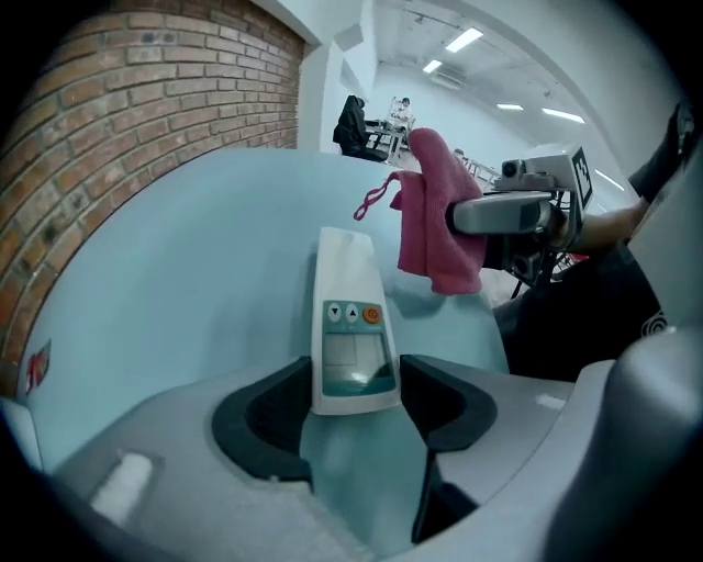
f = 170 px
What's the length of the vector from the point at 203,257 to the point at 280,333?
1) 132 millimetres 2) 65 millimetres 3) 533 millimetres 4) 265 millimetres
1
Length of the straight line joining the point at 398,402 and the point at 360,289?
1) 74 millimetres 2) 49 millimetres
1
Quick one: the point at 203,257 or the point at 280,333, which is farther out from the camera?
1) the point at 280,333 2) the point at 203,257
2
I'd like to know the distance between the point at 219,260 and the point at 303,169.
1) 523 millimetres 2) 169 millimetres 3) 297 millimetres
3
What depth would a depth sensor at the camera report for the point at 219,260?
1) 149 millimetres 2) 532 millimetres 3) 281 millimetres
1
Give me the range from the camera to the point at 342,266.
1) 119 millimetres 2) 75 millimetres
1
Given the point at 360,289 and the point at 398,402, return the one farther from the camera.
1) the point at 360,289 2) the point at 398,402
1
depth of the point at 303,169
1) 222 millimetres 2) 335 millimetres
2
